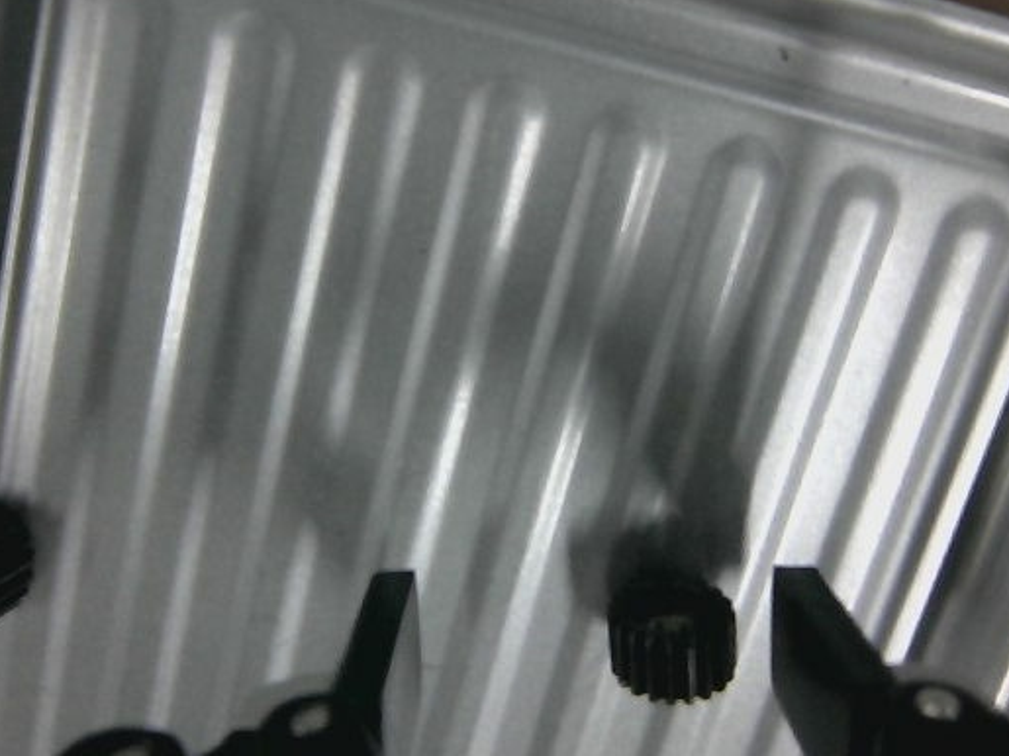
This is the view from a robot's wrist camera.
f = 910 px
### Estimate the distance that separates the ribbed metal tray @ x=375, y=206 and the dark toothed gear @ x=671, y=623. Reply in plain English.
8.4 centimeters or so.

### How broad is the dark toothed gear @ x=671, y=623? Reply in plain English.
Looks like 2.1 centimeters.

